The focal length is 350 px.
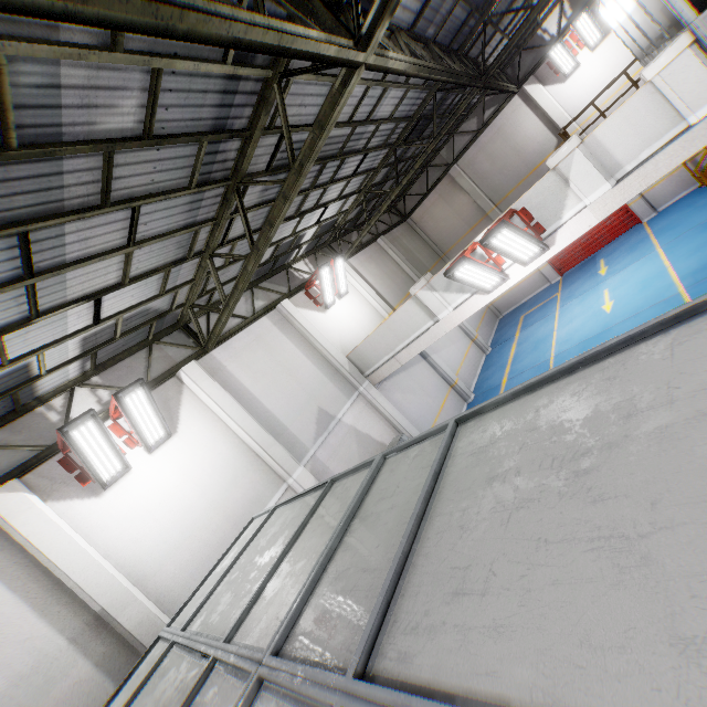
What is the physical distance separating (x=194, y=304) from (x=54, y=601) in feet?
20.6

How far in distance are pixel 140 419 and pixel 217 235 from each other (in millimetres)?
4096

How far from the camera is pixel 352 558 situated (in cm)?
264

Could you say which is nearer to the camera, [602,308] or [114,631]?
[114,631]

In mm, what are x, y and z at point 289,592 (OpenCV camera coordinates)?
(-539, 2031, 3002)

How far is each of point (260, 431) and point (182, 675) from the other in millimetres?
5874

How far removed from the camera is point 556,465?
1.79 metres

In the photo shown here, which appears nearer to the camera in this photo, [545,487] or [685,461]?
[685,461]

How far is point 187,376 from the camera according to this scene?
8.79 meters

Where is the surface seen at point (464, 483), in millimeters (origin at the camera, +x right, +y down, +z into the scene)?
(718, 840, 2287)

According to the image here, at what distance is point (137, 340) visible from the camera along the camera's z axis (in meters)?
8.62

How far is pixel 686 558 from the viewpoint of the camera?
108 centimetres

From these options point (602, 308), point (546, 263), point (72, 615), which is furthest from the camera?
point (546, 263)

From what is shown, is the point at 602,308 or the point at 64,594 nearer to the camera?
the point at 64,594

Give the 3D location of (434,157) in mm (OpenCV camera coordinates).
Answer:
(4195, -10132, 18266)

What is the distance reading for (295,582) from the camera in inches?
121

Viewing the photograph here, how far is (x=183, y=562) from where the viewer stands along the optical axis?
7113 millimetres

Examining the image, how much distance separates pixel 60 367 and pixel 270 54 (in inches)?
265

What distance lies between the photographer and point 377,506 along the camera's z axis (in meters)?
3.00

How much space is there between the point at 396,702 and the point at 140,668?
5.19 meters

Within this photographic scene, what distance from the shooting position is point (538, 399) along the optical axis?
2385 millimetres

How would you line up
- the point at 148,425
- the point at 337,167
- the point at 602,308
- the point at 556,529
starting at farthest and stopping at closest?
the point at 602,308, the point at 337,167, the point at 148,425, the point at 556,529

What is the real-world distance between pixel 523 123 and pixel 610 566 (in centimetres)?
1968
